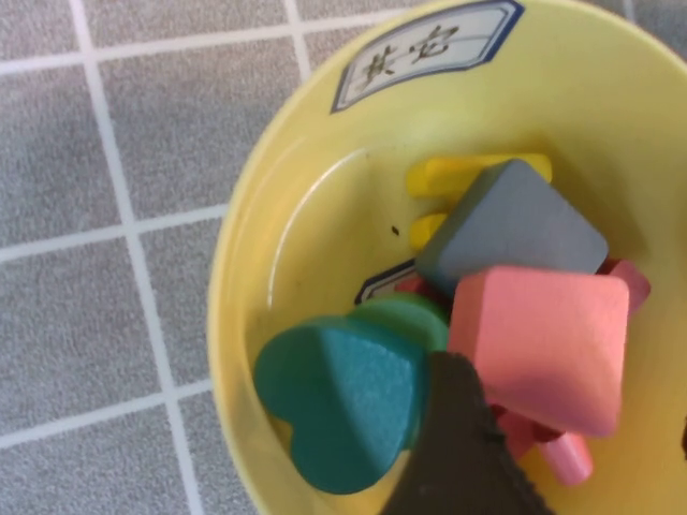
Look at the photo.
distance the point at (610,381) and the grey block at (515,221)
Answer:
3.9 cm
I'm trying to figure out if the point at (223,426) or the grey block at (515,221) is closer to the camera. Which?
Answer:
the point at (223,426)
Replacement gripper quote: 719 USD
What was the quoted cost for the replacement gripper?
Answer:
719 USD
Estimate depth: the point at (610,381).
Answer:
12.0 cm
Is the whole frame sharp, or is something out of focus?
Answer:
The image is slightly soft overall, and the dark shape at the bottom edge is clearly blurred.
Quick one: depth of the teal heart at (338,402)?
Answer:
13.1 cm
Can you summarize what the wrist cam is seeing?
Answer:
A yellow bowl sits on a grey surface with a white grid pattern, holding a jumble of small coloured pieces. Among them are a teal heart-shaped piece, a dark grey block and a pinkish-red block, with some yellow and red bits underneath. A blurry dark shape, probably part of the gripper, pokes in from the bottom edge.
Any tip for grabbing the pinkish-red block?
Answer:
Grip opposite side faces, lift straight up.
